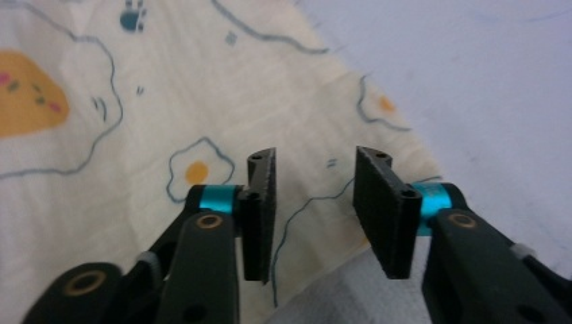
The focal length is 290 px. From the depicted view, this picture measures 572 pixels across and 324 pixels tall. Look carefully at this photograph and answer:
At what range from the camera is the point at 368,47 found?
137mm

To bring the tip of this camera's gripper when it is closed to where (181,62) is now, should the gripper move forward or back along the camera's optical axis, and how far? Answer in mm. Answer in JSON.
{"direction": "forward", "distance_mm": 20}

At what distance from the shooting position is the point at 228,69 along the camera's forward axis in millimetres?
133

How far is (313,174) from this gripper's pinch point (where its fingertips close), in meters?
0.013

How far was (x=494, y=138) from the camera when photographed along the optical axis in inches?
4.47

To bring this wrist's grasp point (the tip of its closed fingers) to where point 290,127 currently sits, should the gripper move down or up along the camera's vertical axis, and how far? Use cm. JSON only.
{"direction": "up", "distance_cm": 1.9}

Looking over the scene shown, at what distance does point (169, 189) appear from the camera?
10.3 centimetres

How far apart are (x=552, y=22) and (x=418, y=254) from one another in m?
0.128

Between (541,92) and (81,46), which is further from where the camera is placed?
(81,46)

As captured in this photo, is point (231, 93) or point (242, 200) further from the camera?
point (231, 93)

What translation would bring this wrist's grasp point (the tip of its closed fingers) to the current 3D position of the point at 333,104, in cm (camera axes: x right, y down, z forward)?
(1.2, -3.1, 1.4)

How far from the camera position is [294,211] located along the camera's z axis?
0.366 feet

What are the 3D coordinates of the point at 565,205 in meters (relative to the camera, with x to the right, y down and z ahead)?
(0.098, 0.015, 0.101)

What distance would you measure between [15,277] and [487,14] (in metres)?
0.217

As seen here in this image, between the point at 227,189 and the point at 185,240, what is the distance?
0.020m

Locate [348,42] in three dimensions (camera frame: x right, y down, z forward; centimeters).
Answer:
(3.0, -5.7, 13.9)

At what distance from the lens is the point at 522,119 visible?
115 millimetres

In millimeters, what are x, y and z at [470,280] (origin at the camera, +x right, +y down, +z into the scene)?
(32, 20, 50)

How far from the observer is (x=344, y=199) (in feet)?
0.342

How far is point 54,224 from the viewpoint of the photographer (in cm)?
10.0

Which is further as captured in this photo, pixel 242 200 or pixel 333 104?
pixel 333 104

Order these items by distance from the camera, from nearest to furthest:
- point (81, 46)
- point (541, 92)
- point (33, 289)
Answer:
point (33, 289)
point (541, 92)
point (81, 46)

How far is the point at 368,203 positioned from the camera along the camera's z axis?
0.083 m

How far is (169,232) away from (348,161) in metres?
0.061

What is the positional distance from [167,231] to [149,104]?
2.85 inches

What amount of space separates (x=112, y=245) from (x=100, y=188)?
0.86 inches

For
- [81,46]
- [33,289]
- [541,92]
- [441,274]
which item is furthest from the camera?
[81,46]
